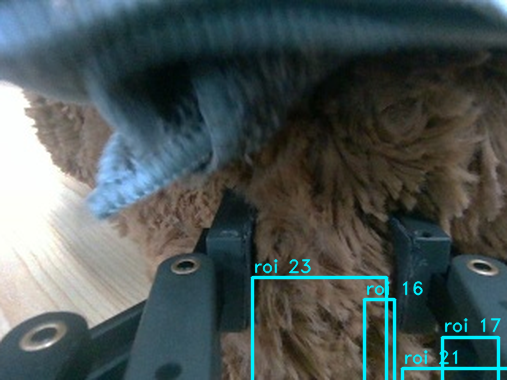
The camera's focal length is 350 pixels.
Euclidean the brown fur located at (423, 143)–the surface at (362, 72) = 2.2 centimetres.
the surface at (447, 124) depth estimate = 7.4 centimetres.
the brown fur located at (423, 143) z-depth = 7.6 centimetres.
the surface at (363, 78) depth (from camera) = 7.6 centimetres.
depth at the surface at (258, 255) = 8.2 centimetres.
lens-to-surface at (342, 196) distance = 8.2 centimetres.
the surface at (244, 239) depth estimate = 7.6 centimetres.
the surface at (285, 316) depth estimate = 8.0 centimetres.
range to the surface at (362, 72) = 7.6 centimetres.
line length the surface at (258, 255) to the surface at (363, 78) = 4.8 centimetres.
